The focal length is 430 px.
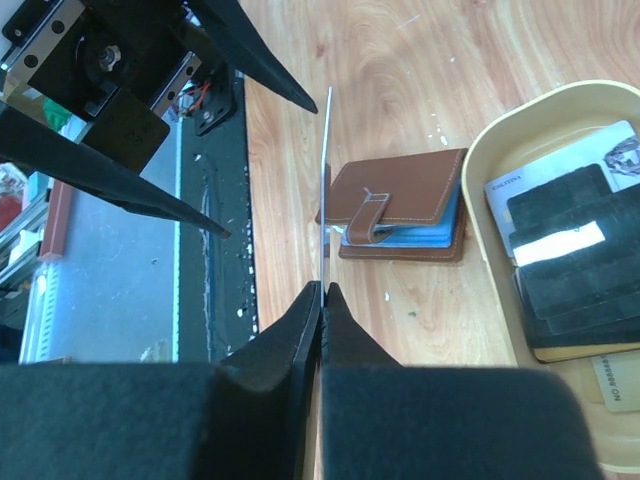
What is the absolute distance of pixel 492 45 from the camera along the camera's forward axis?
0.317 m

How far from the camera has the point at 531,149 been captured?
271mm

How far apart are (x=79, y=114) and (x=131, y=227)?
40.5 centimetres

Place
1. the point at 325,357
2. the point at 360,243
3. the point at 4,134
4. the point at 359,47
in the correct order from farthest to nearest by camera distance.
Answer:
the point at 359,47
the point at 360,243
the point at 4,134
the point at 325,357

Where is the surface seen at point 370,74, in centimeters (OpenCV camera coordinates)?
(4.7, -15.2, 39.3)

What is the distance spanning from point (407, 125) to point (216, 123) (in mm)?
275

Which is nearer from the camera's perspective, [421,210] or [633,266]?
[633,266]

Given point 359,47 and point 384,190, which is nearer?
point 384,190

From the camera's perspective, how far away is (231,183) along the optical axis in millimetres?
489

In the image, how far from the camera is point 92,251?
2.214 feet

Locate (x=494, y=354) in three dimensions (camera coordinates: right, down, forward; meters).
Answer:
(0.108, 0.071, 0.260)

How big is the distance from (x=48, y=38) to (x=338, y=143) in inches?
9.50

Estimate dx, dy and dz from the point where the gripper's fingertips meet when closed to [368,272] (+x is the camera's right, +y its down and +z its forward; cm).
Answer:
(3.7, 0.7, 18.8)

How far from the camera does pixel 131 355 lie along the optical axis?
1.726 ft

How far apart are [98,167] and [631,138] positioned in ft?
0.930

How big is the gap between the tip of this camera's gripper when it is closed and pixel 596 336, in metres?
0.159

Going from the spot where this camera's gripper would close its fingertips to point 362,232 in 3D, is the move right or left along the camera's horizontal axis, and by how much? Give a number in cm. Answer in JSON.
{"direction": "right", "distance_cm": 2.8}

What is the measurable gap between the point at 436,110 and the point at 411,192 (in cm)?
8.6

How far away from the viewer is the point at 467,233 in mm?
292

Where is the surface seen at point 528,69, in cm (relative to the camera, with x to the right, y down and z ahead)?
(14.6, -12.0, 29.3)

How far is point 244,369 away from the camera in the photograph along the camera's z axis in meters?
0.075

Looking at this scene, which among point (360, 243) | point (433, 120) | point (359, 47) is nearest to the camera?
point (360, 243)

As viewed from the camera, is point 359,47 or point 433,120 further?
point 359,47

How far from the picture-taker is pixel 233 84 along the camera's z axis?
53.5 cm

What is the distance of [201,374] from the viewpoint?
34mm

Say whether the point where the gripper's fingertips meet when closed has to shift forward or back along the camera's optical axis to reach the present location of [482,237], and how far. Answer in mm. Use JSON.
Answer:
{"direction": "forward", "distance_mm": 94}

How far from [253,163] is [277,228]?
0.313ft
